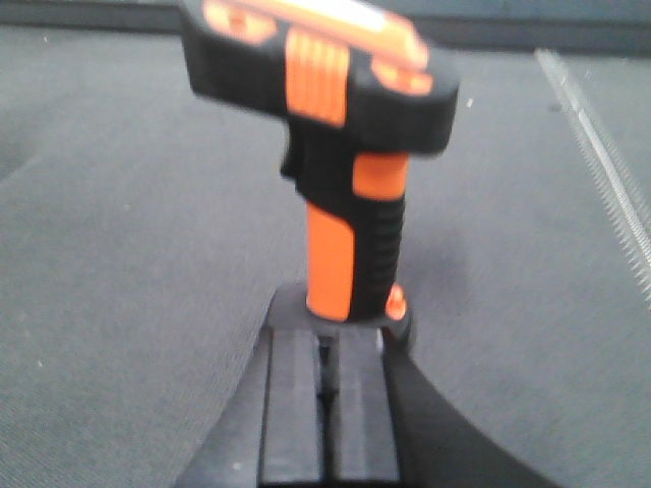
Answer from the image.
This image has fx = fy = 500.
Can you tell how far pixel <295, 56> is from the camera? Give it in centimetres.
approximately 17.1 cm

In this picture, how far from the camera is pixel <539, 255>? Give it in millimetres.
approximately 348 mm

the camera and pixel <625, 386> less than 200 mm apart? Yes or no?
no

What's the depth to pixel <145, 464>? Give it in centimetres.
approximately 22.5 cm

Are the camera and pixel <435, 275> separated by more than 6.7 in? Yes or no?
yes

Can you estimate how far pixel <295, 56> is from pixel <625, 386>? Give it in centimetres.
approximately 23.3 cm

